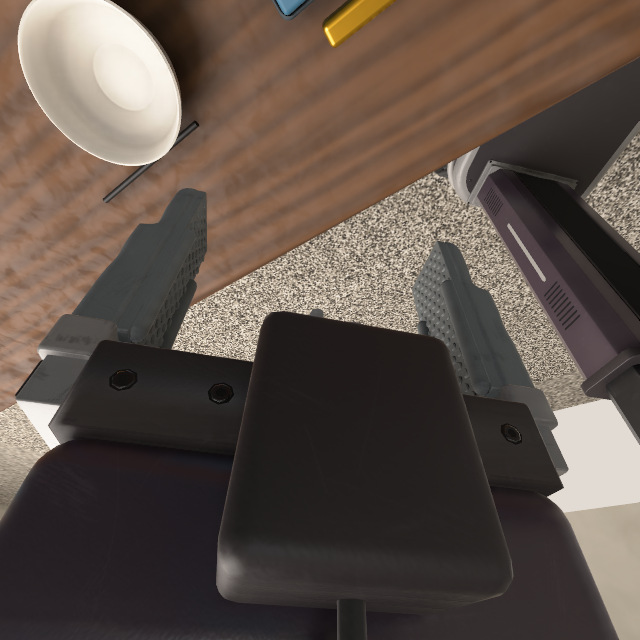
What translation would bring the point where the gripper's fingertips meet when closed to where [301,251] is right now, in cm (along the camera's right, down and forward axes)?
(-7.6, -24.8, 131.4)

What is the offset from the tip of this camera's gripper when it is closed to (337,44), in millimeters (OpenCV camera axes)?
(15, -195, 140)

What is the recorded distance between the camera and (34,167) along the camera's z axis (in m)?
0.441

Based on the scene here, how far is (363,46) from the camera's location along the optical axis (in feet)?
1.139

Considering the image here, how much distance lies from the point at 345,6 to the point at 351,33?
0.017 m

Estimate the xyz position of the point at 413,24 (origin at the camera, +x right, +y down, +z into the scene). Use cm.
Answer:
(8.7, -27.6, 33.4)

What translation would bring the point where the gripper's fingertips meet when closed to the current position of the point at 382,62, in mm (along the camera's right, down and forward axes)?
(62, -223, 201)

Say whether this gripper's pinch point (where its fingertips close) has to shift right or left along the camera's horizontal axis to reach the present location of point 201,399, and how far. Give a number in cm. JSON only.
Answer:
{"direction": "left", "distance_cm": 2.2}

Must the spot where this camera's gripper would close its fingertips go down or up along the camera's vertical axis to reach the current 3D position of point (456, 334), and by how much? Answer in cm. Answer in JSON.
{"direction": "down", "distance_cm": 3.7}

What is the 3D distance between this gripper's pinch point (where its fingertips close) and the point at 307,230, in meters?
0.349

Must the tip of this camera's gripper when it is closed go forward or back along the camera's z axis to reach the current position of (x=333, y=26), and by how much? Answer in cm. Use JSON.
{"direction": "forward", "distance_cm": 13.0}

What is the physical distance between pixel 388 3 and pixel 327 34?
0.165ft

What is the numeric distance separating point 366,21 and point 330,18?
1.13 inches

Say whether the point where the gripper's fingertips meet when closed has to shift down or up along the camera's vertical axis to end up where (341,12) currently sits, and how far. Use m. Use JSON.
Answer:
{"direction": "up", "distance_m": 0.208}

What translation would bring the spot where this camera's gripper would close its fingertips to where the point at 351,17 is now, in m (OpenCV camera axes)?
(0.025, -0.205, 0.126)

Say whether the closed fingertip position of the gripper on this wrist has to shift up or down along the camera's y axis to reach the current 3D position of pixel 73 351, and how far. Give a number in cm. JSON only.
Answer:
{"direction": "down", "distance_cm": 3.9}

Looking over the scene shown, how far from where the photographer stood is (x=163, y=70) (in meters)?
0.353

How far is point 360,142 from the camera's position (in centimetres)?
40.9

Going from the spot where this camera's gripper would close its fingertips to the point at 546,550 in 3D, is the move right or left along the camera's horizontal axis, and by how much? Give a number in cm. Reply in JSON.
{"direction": "right", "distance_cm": 3.8}

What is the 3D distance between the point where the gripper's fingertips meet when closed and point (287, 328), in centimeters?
10.7
